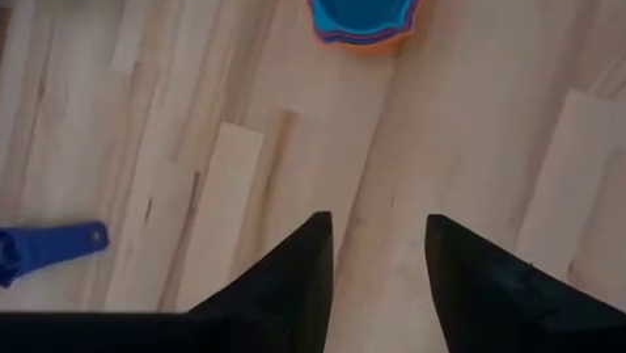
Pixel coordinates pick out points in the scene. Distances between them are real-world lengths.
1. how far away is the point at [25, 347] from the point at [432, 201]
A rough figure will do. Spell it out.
Thirty-four centimetres.
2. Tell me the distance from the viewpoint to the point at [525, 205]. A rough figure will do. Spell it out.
Thirty-three centimetres.
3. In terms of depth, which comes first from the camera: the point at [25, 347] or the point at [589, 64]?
The point at [25, 347].
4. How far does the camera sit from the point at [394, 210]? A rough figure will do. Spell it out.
Thirty-six centimetres.
